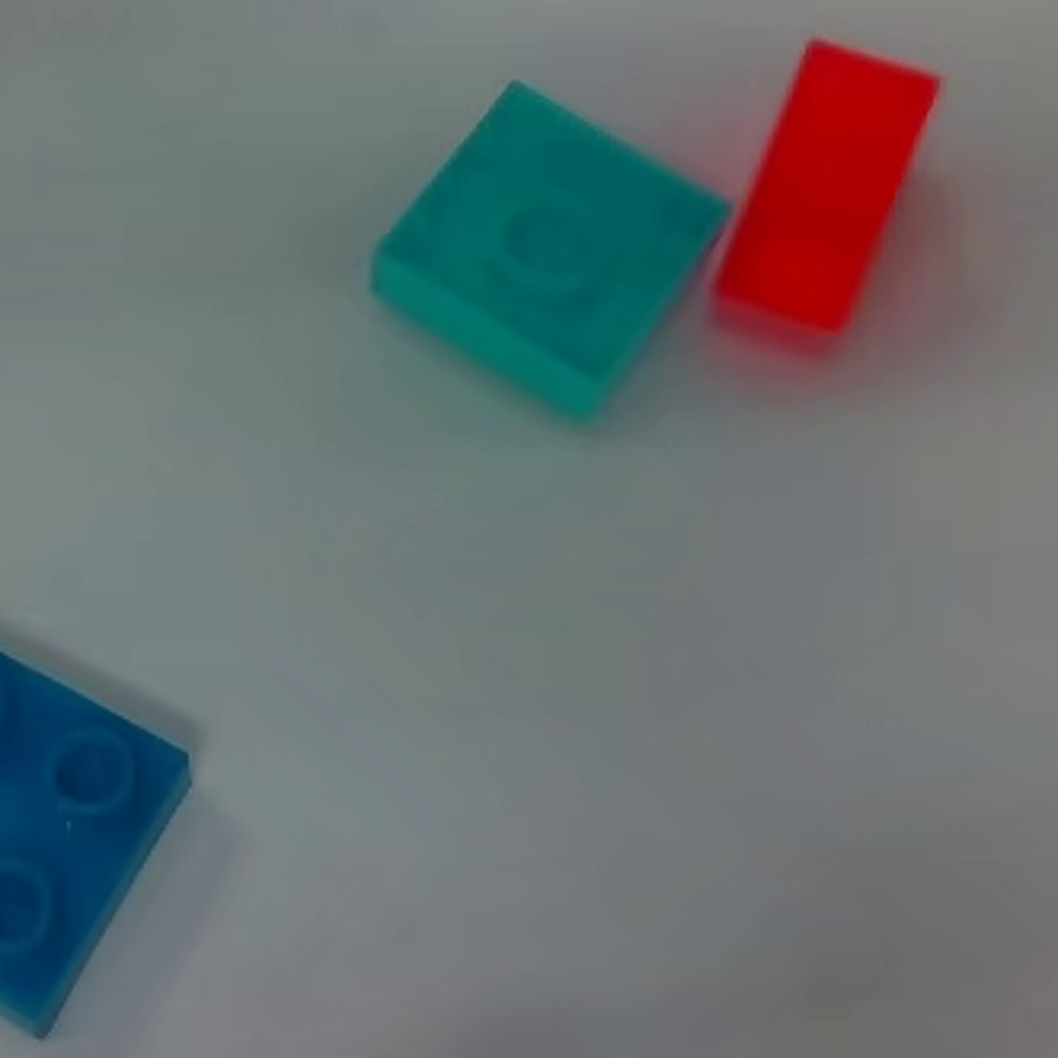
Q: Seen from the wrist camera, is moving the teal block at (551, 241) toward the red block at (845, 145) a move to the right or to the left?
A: right
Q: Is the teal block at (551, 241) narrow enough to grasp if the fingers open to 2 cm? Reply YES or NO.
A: NO
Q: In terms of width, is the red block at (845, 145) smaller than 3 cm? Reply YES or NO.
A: YES
